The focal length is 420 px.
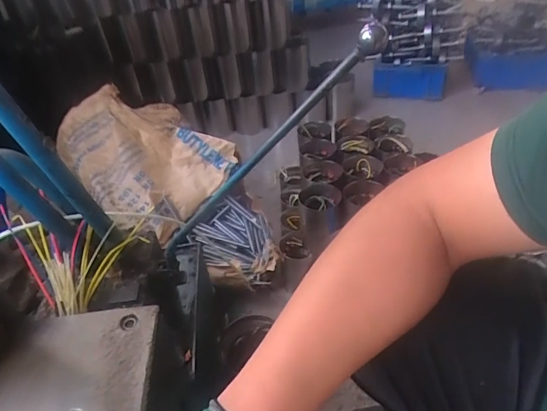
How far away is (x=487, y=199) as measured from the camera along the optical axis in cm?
32.8

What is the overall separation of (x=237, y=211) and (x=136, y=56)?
0.933 metres

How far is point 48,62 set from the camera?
1249 millimetres

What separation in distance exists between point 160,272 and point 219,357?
0.162 metres

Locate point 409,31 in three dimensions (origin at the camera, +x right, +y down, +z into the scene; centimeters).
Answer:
(48.6, -62.4, 150.1)

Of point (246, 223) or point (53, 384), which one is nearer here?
point (53, 384)

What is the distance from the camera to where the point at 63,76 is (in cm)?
125.8

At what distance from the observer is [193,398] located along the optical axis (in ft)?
1.849

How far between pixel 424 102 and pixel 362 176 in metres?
0.968

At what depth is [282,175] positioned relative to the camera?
45.79 inches

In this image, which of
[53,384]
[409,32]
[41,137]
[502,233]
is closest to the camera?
[502,233]

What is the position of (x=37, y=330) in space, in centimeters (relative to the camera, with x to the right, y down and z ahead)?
(-25.8, 13.7, 45.8)

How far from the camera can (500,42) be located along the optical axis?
152.1 cm

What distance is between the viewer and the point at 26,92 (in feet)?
4.168

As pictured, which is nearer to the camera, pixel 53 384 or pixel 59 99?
pixel 53 384

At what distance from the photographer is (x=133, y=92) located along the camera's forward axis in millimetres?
1613

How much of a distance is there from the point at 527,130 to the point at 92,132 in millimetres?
1014

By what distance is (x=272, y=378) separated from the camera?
0.313 meters

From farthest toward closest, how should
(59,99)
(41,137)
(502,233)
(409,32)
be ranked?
(409,32)
(59,99)
(41,137)
(502,233)

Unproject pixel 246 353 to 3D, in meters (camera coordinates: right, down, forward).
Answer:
(-0.044, 0.240, 0.681)

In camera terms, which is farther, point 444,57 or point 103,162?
point 444,57

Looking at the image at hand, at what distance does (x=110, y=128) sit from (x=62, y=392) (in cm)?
78.0

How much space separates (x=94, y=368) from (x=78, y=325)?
0.203ft
